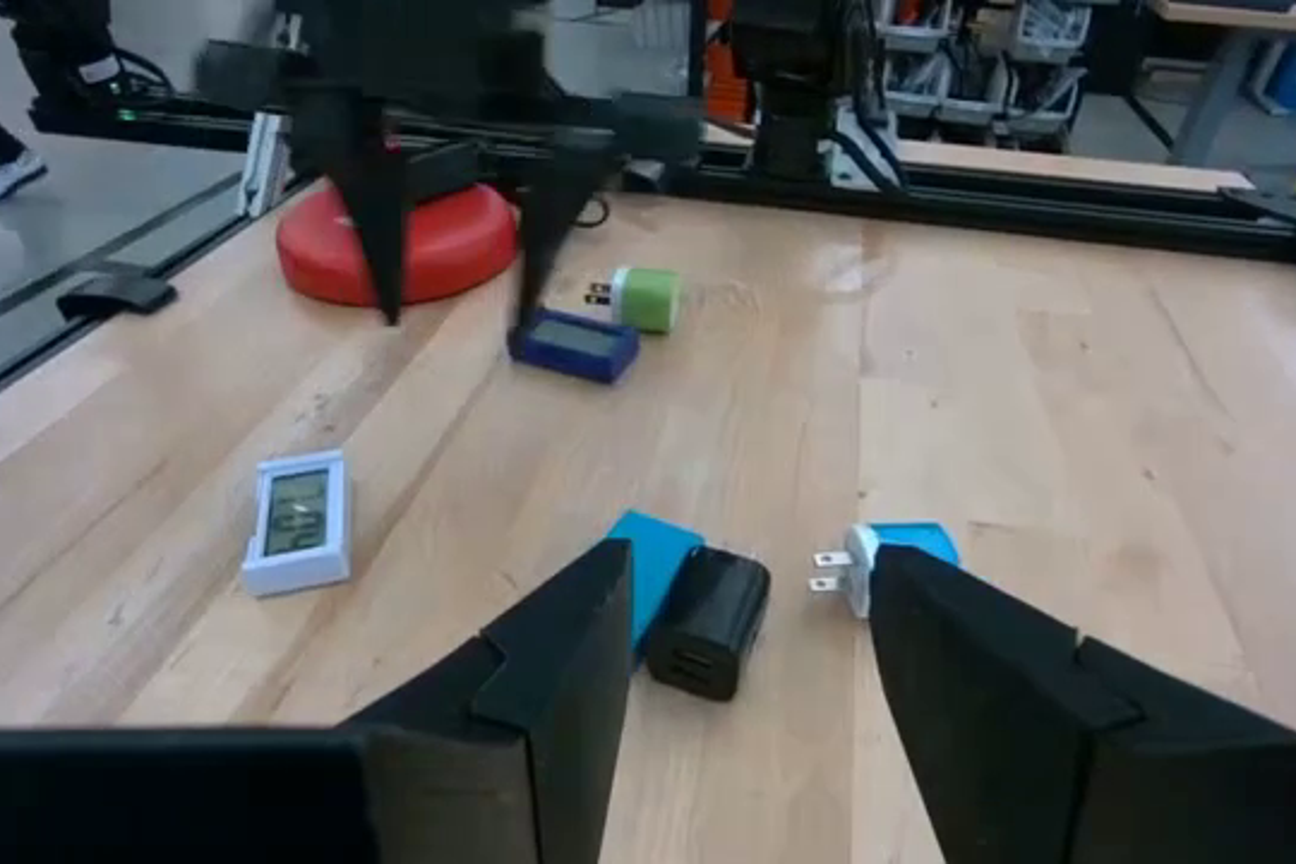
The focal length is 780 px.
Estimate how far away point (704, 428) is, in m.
0.374
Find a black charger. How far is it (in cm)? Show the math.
Pixel: (709, 620)
Edge pixels: (683, 687), (731, 554)
Apparent span = √((731 - 683)² + (687 - 554)²) = 141 px
Real span ≈ 4.7 cm
Depth = focal length × real span / apparent span = 780 × 4.7 / 141 = 26.0 cm
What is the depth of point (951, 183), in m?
0.588
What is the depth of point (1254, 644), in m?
0.284
